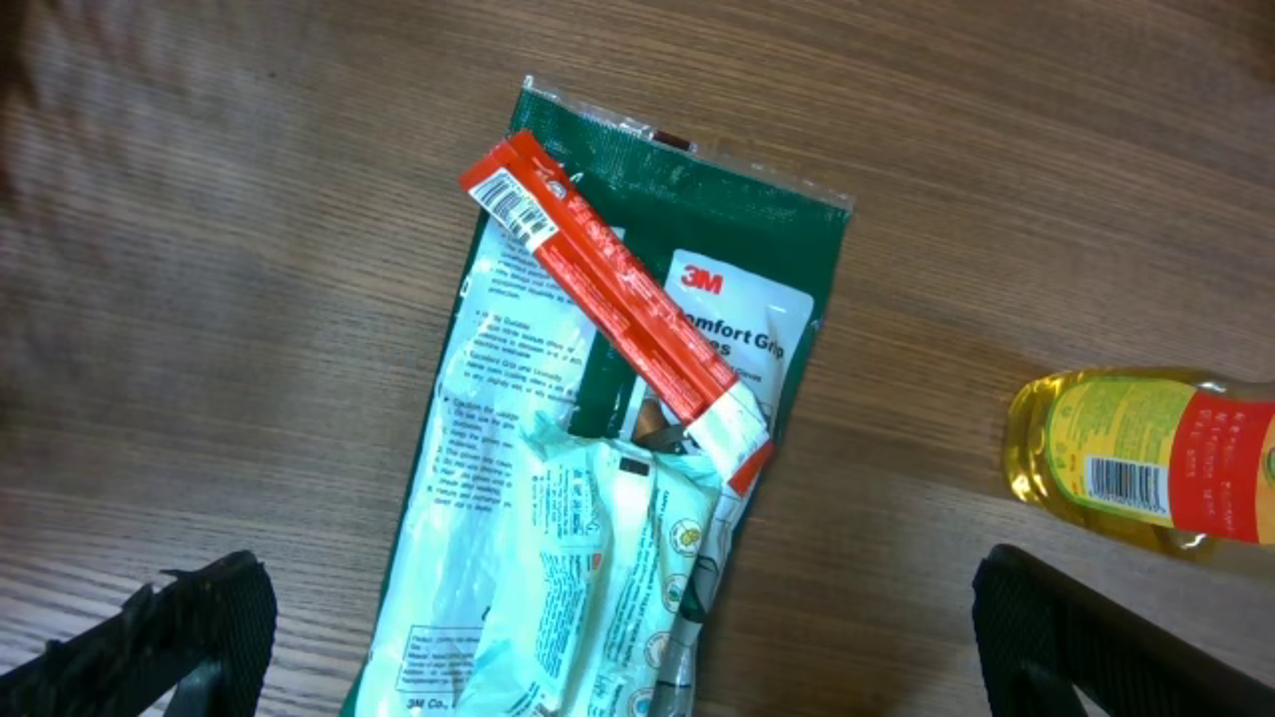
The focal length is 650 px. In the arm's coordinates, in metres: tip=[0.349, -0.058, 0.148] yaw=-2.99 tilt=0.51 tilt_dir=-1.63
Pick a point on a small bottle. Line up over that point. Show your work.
Small bottle: pixel (1140, 445)
Going straight down, the gripper lands at: (594, 474)
Gap right in the image ≈ 0.183 m
Gap up in the image ≈ 0.012 m
Image right, in the arm's axes = (cos(yaw), sin(yaw)) = (cos(-2.99), sin(-2.99)) = (-0.989, -0.151)
Image up, in the arm's axes = (-sin(yaw), cos(yaw)) = (0.151, -0.989)
Move = gap right × image right + gap up × image up = 0.183 × (-0.989, -0.151) + 0.012 × (0.151, -0.989) = (-0.179, -0.040) m
Goal = tip + move = (0.349, -0.058) + (-0.179, -0.040) = (0.170, -0.098) m
Distance to move = √((-0.179)² + (-0.040)²) = 0.183 m
Lined up before moving (within 0.02 m)? 0.183 ≥ 0.02, so no
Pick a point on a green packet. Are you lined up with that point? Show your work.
Green packet: pixel (732, 230)
Going straight down, the gripper lands at: (594, 474)
Gap right in the image ≈ 0.055 m
Gap up in the image ≈ 0.093 m
Image right, in the arm's axes = (cos(yaw), sin(yaw)) = (cos(-2.99), sin(-2.99)) = (-0.989, -0.151)
Image up, in the arm's axes = (-sin(yaw), cos(yaw)) = (0.151, -0.989)
Move = gap right × image right + gap up × image up = 0.055 × (-0.989, -0.151) + 0.093 × (0.151, -0.989) = (-0.040, -0.100) m
Goal = tip + move = (0.349, -0.058) + (-0.040, -0.100) = (0.309, -0.158) m
Distance to move = √((-0.040)² + (-0.100)²) = 0.108 m
Lined up (within 0.02 m)? 0.108 ≥ 0.02, so no
